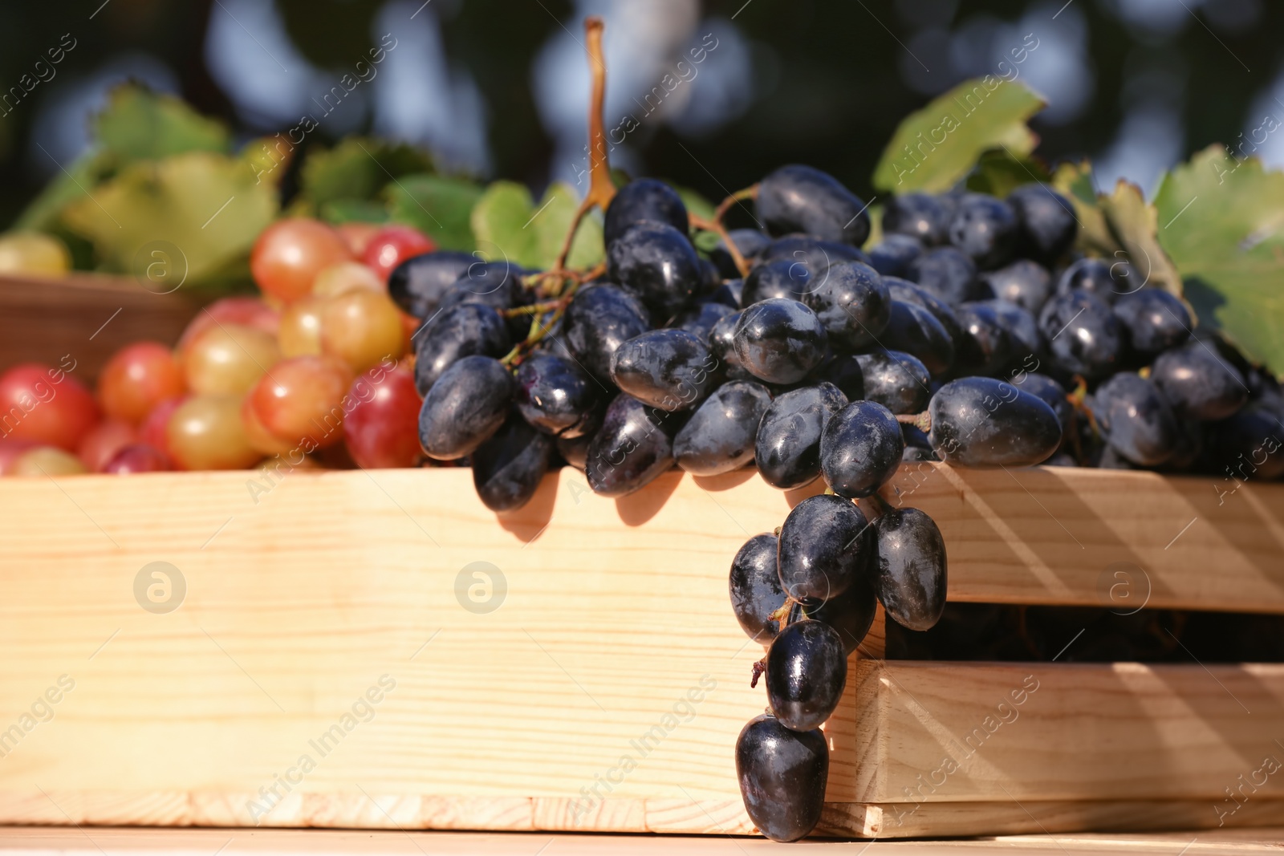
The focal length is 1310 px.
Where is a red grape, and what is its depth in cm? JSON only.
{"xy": [302, 400], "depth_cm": 30.2}
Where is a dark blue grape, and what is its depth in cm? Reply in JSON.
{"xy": [992, 423], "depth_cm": 23.4}
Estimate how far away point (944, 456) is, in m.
0.241
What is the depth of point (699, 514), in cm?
25.2
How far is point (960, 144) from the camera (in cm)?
37.0
